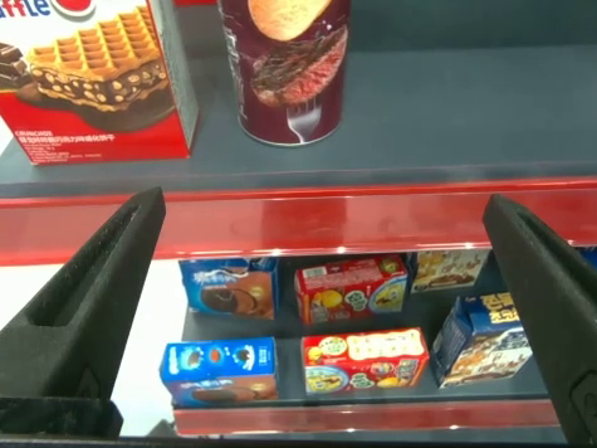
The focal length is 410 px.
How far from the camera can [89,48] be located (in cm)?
17.4

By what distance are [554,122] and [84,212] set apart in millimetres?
276

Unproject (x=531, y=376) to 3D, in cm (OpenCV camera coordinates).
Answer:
(28.5, 18.7, 50.2)

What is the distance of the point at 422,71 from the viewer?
11.20 inches

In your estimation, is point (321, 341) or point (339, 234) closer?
point (339, 234)

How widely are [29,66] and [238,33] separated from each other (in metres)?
0.093

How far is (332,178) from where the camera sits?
0.721 feet

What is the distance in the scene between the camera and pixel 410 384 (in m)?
0.499

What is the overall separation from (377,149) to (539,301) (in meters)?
0.149

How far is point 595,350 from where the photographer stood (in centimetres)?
7.9

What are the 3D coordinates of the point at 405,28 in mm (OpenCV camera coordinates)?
(84, -153, 324)

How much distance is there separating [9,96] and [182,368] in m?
0.343

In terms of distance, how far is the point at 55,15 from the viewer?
16.3 cm

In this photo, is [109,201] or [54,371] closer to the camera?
[54,371]

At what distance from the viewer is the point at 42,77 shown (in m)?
0.181

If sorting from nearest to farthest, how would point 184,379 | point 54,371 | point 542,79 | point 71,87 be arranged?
point 54,371 → point 71,87 → point 542,79 → point 184,379

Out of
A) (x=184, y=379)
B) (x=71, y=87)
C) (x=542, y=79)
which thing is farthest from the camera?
(x=184, y=379)

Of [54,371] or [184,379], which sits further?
[184,379]

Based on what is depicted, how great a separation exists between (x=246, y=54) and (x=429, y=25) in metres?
0.199

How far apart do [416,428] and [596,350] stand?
49.3cm

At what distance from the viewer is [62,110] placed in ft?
0.638

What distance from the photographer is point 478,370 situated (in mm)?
475

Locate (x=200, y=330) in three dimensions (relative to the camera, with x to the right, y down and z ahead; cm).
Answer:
(-13.0, 14.0, 53.7)
